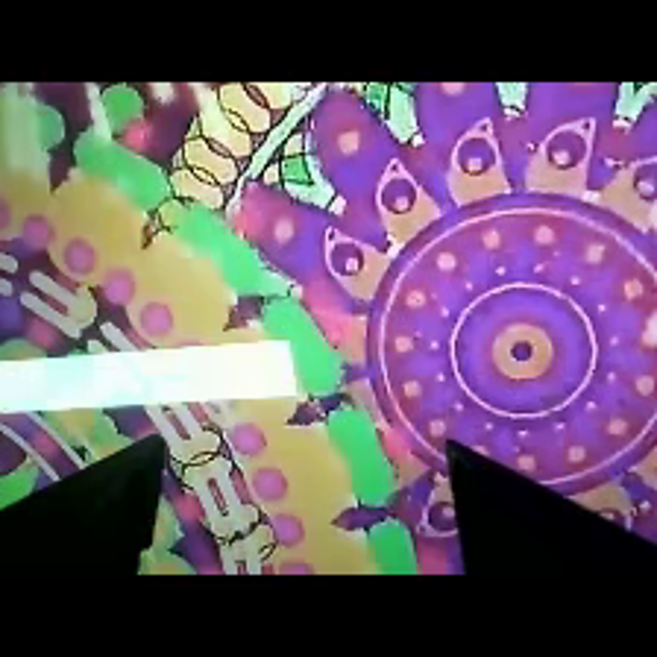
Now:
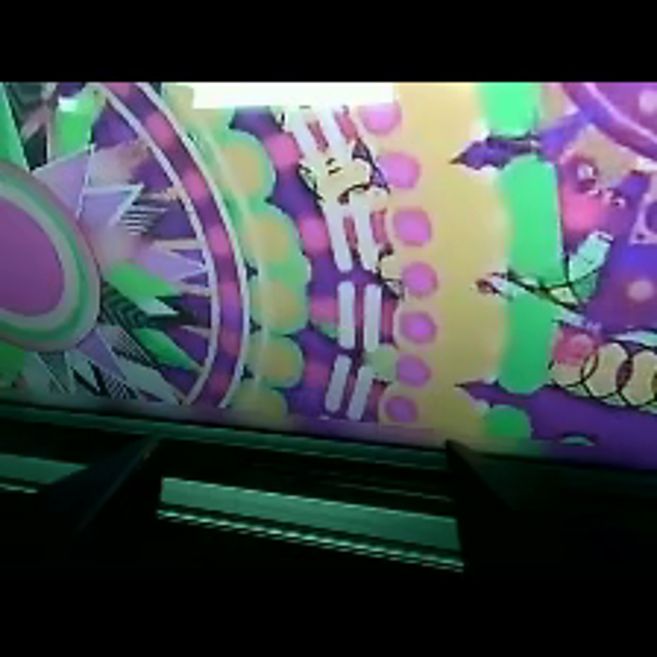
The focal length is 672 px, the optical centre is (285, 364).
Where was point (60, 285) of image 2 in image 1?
out of view
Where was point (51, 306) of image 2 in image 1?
out of view
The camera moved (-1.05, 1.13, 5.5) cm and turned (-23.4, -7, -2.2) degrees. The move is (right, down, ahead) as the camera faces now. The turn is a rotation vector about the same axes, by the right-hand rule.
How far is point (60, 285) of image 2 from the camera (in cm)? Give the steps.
Match in image 1: out of view, so can't triangulate
Estimated depth: about 39.0 cm
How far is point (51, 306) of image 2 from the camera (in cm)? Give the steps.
Match in image 1: out of view, so can't triangulate
Estimated depth: about 40.1 cm
